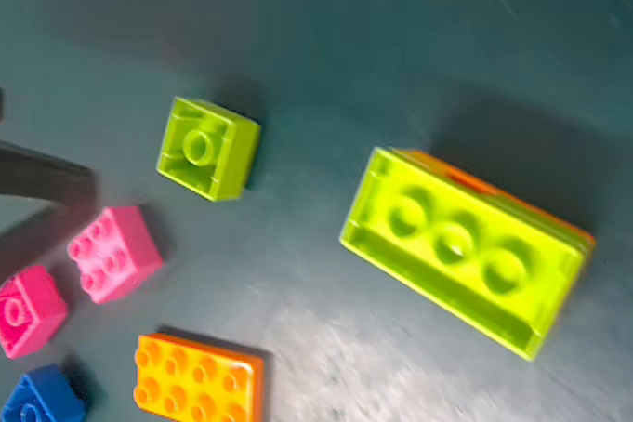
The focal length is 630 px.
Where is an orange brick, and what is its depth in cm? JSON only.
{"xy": [198, 387], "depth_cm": 27.8}
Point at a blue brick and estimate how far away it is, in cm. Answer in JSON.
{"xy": [43, 414], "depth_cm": 31.9}
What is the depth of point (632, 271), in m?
0.200
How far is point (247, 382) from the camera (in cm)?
26.5
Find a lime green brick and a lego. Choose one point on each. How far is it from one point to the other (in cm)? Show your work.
Lime green brick: pixel (210, 139), depth ~ 26.7 cm
Lego: pixel (489, 256), depth ~ 18.6 cm
Offset in the image plane ~ 9.7 cm
Depth offset = 26.7 - 18.6 = 8.1 cm
Distance = sqrt(offset in the image plane**2 + depth offset**2) = sqrt(9.7**2 + 8.1**2) = 12.6 cm
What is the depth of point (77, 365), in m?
0.332
